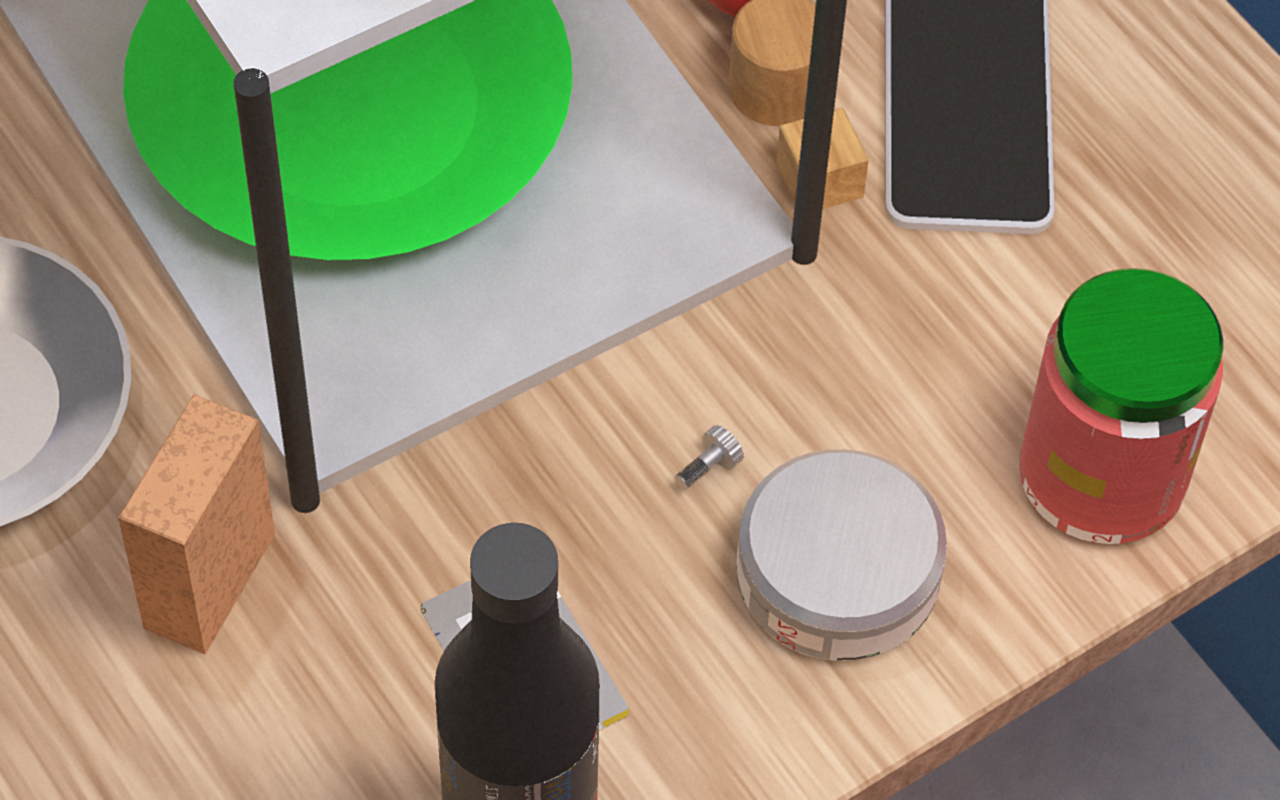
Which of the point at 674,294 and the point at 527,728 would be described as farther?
the point at 674,294

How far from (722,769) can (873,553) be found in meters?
0.11

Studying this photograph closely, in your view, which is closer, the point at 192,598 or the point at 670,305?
the point at 192,598

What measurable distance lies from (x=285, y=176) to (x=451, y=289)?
0.306 feet

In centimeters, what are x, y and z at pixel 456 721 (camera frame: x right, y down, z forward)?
(-6.6, 11.5, 120.6)

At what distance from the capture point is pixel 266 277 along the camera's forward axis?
4.140 feet

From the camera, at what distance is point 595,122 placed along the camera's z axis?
1.51m

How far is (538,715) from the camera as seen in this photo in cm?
119.4

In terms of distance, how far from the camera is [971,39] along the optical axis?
154.1cm

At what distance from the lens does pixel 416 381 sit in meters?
1.44

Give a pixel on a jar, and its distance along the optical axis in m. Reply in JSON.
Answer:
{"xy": [1121, 405], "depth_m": 1.321}

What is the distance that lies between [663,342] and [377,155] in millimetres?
155

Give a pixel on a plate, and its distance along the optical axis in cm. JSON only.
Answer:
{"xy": [360, 126], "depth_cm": 150.0}

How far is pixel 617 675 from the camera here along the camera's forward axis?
1.38 metres

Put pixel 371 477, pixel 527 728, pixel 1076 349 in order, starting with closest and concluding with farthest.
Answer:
1. pixel 527 728
2. pixel 1076 349
3. pixel 371 477

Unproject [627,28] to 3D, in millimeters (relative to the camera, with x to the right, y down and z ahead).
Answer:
(-6, -170, 1537)

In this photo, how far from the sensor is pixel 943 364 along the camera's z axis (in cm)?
145.9

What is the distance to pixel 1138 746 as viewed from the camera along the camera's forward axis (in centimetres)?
225.5

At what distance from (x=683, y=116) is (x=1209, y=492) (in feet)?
0.95
